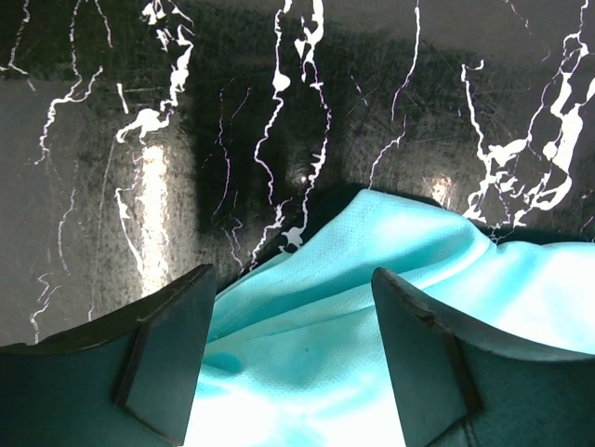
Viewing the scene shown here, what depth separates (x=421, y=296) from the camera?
0.352 ft

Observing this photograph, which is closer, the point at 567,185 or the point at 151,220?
the point at 151,220

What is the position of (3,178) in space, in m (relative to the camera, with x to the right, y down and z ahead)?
(-0.122, -0.020, 0.148)

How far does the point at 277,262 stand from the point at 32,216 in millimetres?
109

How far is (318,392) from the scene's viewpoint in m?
0.144

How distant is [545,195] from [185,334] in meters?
0.184

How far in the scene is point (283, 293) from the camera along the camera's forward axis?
0.167 meters

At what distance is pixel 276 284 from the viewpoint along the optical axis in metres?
0.167

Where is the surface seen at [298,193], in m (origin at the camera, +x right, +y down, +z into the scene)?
(0.000, -0.015, 0.166)

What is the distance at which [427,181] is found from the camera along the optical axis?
173 millimetres

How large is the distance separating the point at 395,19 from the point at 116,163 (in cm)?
12.9

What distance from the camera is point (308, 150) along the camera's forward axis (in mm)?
160

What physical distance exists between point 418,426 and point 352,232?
85mm

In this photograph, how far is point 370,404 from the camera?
0.490ft

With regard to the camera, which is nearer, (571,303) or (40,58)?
(40,58)

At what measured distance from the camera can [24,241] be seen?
0.158 metres

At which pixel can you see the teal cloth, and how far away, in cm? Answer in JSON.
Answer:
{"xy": [349, 303], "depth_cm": 16.1}

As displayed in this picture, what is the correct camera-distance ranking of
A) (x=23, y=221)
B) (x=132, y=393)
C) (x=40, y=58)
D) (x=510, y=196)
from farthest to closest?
(x=510, y=196) > (x=23, y=221) > (x=40, y=58) > (x=132, y=393)
